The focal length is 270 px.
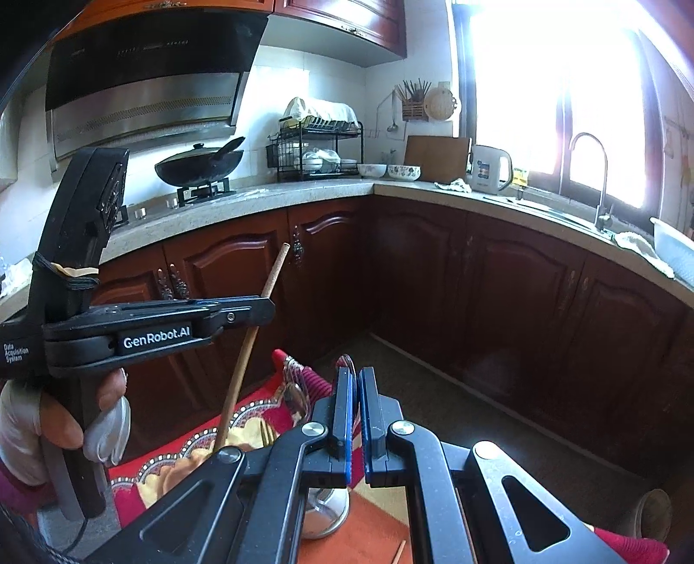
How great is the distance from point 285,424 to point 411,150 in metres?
1.498

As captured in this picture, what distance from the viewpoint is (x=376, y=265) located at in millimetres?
1142

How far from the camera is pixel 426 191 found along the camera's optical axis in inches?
32.68

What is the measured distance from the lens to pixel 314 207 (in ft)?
2.794

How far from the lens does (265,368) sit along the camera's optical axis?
0.966 metres

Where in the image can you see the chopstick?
(243,359)

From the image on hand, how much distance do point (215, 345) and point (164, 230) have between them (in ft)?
1.300

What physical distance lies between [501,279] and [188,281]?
941mm

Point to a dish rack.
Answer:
(317,148)

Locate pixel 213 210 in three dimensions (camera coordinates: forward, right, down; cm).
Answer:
(60.0, -35.4, -25.4)

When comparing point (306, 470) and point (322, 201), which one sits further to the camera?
point (322, 201)

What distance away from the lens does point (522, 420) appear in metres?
0.857

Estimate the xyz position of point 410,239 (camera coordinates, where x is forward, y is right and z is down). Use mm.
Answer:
(969, 229, -258)

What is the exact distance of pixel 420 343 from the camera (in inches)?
45.05

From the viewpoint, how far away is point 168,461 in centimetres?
31.3

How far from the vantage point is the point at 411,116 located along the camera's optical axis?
1.204 metres

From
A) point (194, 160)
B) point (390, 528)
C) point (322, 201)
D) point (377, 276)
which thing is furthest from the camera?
point (377, 276)

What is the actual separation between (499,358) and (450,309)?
26.6 centimetres

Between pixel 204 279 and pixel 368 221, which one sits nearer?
pixel 204 279
